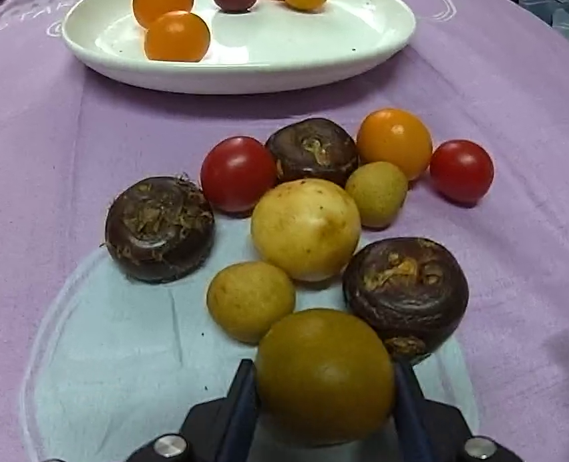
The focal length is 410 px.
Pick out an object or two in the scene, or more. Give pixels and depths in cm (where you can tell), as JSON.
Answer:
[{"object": "white plate", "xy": [364, 42]}, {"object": "olive-brown round fruit", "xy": [325, 377], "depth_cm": 9.6}]

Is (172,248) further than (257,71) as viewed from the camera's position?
No

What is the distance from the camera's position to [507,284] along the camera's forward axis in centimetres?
15.6

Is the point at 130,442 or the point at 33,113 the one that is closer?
the point at 130,442

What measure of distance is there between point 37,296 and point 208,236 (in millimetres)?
73

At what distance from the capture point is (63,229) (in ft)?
0.521

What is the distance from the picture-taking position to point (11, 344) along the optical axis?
0.125 m

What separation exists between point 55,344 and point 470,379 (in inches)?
5.94

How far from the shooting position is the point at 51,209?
0.165 meters

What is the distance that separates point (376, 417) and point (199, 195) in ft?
0.331

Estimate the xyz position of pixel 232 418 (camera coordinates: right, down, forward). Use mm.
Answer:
(-13, 43, 87)

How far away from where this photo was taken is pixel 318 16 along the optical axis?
1.014 feet

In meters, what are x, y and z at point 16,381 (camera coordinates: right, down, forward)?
(-0.097, 0.050, 0.116)

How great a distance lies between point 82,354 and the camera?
12.7 cm

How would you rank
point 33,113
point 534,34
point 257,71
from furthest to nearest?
point 534,34
point 33,113
point 257,71

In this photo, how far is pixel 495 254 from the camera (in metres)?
0.166

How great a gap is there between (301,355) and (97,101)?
0.196m

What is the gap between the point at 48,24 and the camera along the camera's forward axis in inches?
11.22
